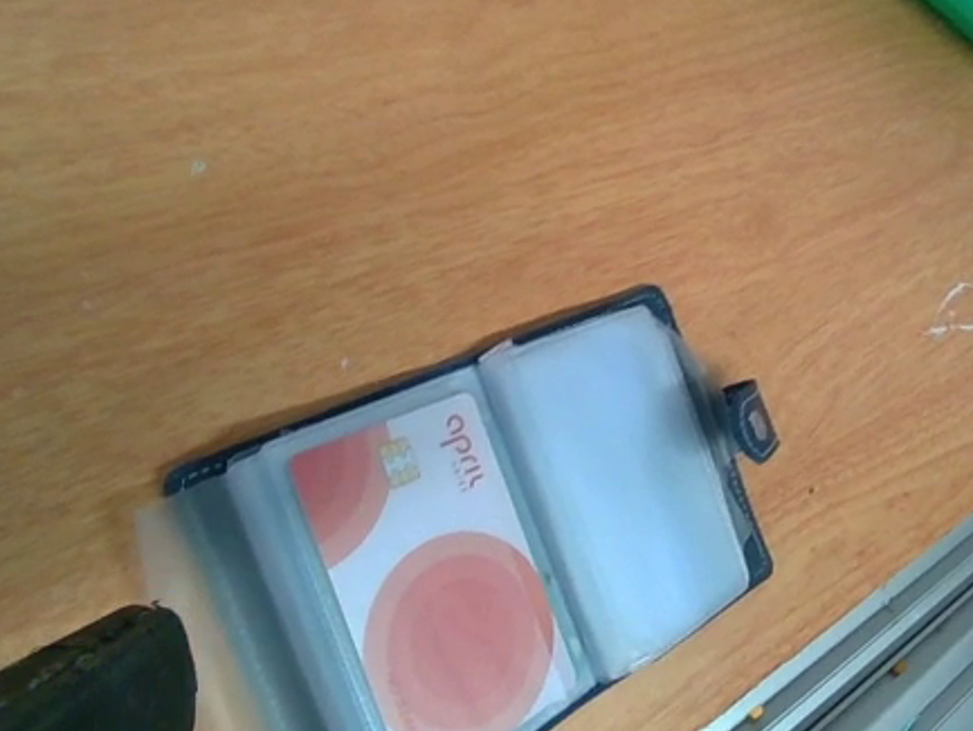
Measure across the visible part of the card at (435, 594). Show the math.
Real span ≈ 5.2 cm
Endpoints: (348, 628), (533, 558)
Apparent span = √((533 - 348)² + (628 - 558)²) = 198 px
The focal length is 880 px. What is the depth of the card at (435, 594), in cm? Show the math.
Depth = focal length · real span / apparent span = 880 · 5.2 / 198 = 23.1 cm
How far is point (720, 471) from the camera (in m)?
0.28
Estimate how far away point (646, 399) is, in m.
0.27
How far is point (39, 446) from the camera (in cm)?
19.0
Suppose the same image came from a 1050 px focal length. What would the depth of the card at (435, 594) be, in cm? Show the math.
Depth = focal length · real span / apparent span = 1050 · 5.2 / 198 = 27.6 cm
